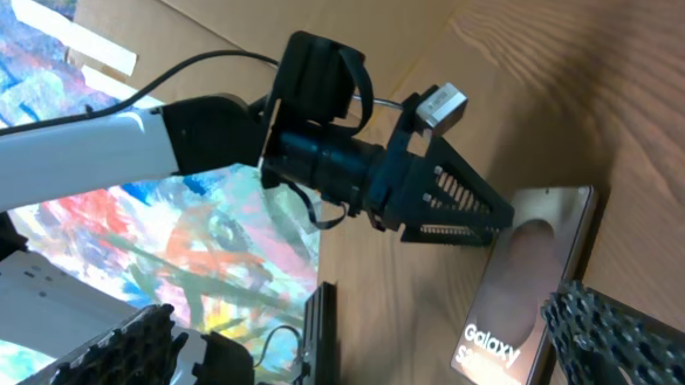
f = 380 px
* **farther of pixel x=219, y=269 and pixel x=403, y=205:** Pixel x=219, y=269.
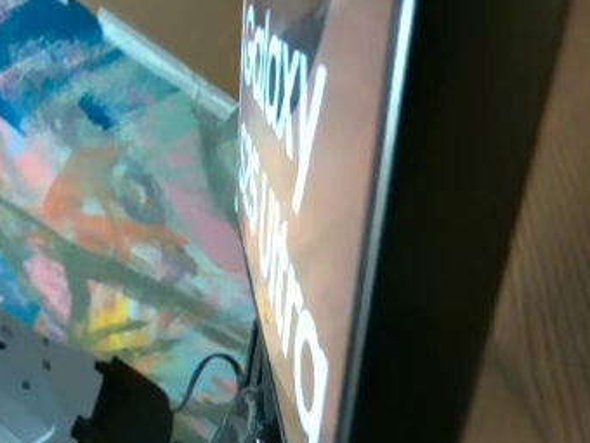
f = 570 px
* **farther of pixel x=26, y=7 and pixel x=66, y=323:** Pixel x=66, y=323.
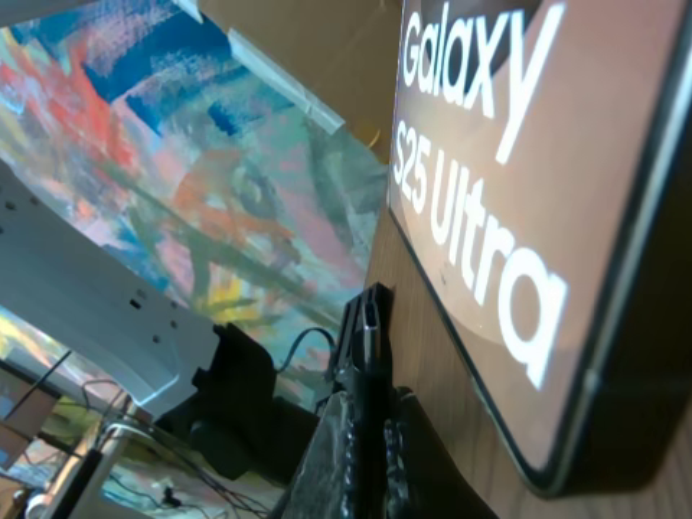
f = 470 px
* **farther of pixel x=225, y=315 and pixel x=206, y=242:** Pixel x=225, y=315.
